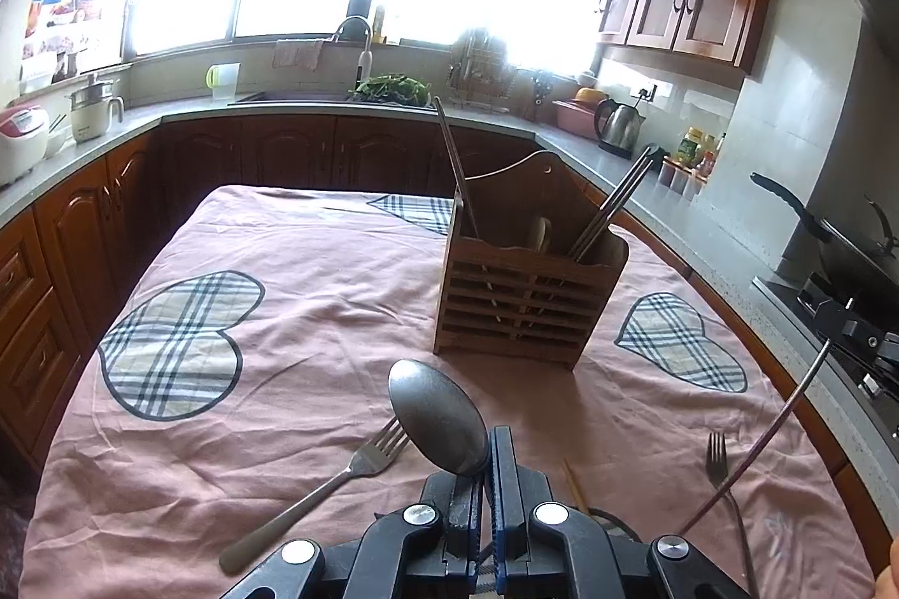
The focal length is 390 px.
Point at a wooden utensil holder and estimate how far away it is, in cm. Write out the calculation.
Pixel: (526, 296)
Endpoints: (527, 358), (550, 152)
Span in pixels = √((550 − 527)² + (358 − 152)²) = 207 px
Actual span ≈ 18.9 cm
Depth = focal length × actual span ÷ span in pixels = 390 × 18.9 ÷ 207 = 35.6 cm
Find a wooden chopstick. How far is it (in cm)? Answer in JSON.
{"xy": [575, 484], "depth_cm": 27.1}
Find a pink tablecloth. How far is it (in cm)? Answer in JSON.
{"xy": [297, 277], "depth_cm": 39.4}
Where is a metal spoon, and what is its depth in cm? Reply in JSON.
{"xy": [437, 417], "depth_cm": 8.6}
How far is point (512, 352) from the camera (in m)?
0.364
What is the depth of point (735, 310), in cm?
54.1
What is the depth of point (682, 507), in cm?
27.1
